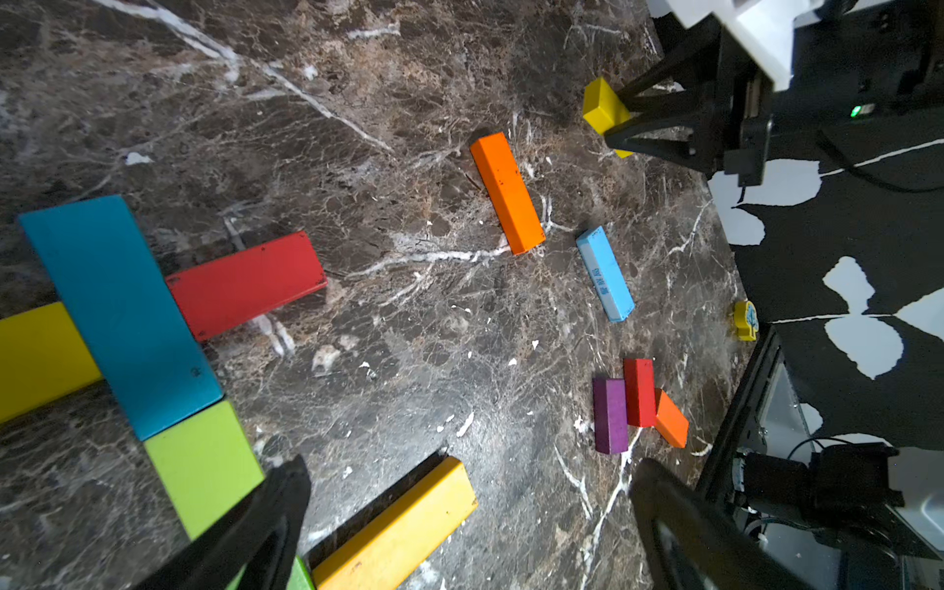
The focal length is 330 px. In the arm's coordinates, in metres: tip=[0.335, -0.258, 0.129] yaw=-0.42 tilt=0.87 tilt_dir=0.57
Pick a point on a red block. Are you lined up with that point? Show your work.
Red block: at (245, 283)
Spot straight below the gripper: (354, 422)
Offset right in the image ≈ -0.060 m
Offset up in the image ≈ 0.064 m
Image right, in the arm's axes = (cos(yaw), sin(yaw)) = (cos(-0.42), sin(-0.42)) = (0.913, -0.408)
Image up, in the arm's axes = (-sin(yaw), cos(yaw)) = (0.408, 0.913)
Move = offset right · image right + offset up · image up = -0.060 · (0.913, -0.408) + 0.064 · (0.408, 0.913) = (-0.029, 0.083) m
Target = tip + move = (0.335, -0.258) + (-0.029, 0.083) = (0.306, -0.175) m
Distance to move = √((-0.029)² + 0.083²) = 0.088 m
Lined up (within 0.02 m)? 0.088 ≥ 0.02, so no
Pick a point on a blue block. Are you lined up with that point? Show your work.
Blue block: at (119, 311)
Spot straight below the gripper: (354, 422)
Offset right in the image ≈ -0.099 m
Offset up in the image ≈ 0.048 m
Image right, in the arm's axes = (cos(yaw), sin(yaw)) = (cos(-0.42), sin(-0.42)) = (0.913, -0.408)
Image up, in the arm's axes = (-sin(yaw), cos(yaw)) = (0.408, 0.913)
Move = offset right · image right + offset up · image up = -0.099 · (0.913, -0.408) + 0.048 · (0.408, 0.913) = (-0.071, 0.084) m
Target = tip + move = (0.335, -0.258) + (-0.071, 0.084) = (0.264, -0.174) m
Distance to move = √((-0.071)² + 0.084²) = 0.110 m
Lined up (within 0.02 m)? 0.110 ≥ 0.02, so no
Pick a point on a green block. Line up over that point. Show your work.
Green block: at (204, 465)
Spot straight below the gripper: (354, 422)
Offset right in the image ≈ -0.065 m
Offset up in the image ≈ -0.009 m
Image right, in the arm's axes = (cos(yaw), sin(yaw)) = (cos(-0.42), sin(-0.42)) = (0.913, -0.408)
Image up, in the arm's axes = (-sin(yaw), cos(yaw)) = (0.408, 0.913)
Move = offset right · image right + offset up · image up = -0.065 · (0.913, -0.408) + (-0.009) · (0.408, 0.913) = (-0.063, 0.018) m
Target = tip + move = (0.335, -0.258) + (-0.063, 0.018) = (0.272, -0.240) m
Distance to move = √((-0.063)² + 0.018²) = 0.066 m
Lined up before the move (within 0.02 m)? 0.066 ≥ 0.02, so no
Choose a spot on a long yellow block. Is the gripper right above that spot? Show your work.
Long yellow block: at (394, 526)
Spot straight below the gripper: (354, 422)
Offset right in the image ≈ 0.021 m
Offset up in the image ≈ -0.049 m
Image right, in the arm's axes = (cos(yaw), sin(yaw)) = (cos(-0.42), sin(-0.42)) = (0.913, -0.408)
Image up, in the arm's axes = (-sin(yaw), cos(yaw)) = (0.408, 0.913)
Move = offset right · image right + offset up · image up = 0.021 · (0.913, -0.408) + (-0.049) · (0.408, 0.913) = (-0.001, -0.053) m
Target = tip + move = (0.335, -0.258) + (-0.001, -0.053) = (0.334, -0.311) m
Distance to move = √((-0.001)² + (-0.053)²) = 0.053 m
Lined up (within 0.02 m)? 0.053 ≥ 0.02, so no
